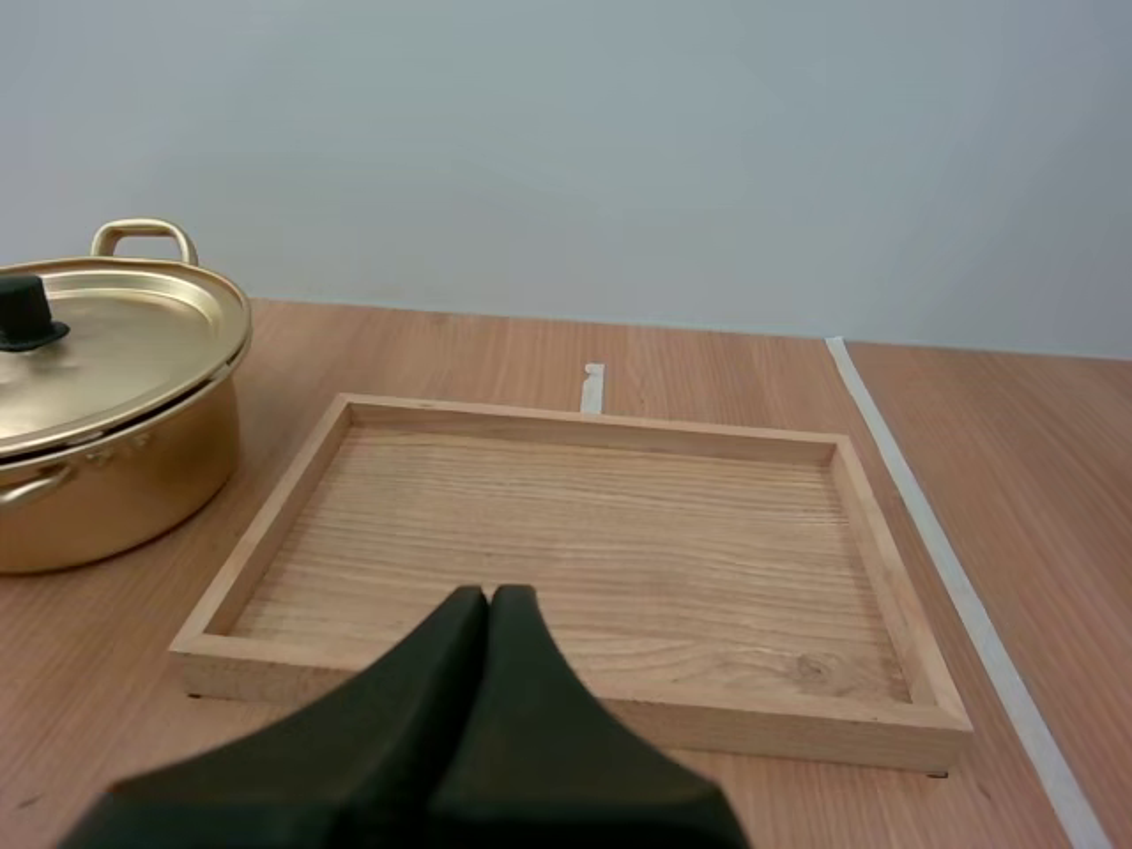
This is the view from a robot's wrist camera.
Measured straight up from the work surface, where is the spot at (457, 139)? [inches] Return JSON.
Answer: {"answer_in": 4.6}
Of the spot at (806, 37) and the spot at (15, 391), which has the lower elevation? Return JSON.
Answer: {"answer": "spot at (15, 391)"}
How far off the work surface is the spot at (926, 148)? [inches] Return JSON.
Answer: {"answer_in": 5.0}
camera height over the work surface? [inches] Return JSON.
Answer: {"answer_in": 8.5}
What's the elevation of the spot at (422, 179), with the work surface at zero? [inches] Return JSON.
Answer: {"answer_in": 3.6}
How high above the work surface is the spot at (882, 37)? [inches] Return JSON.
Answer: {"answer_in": 7.2}
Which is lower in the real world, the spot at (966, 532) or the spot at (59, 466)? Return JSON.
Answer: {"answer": "spot at (966, 532)"}
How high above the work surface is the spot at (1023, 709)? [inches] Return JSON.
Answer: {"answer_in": 0.0}
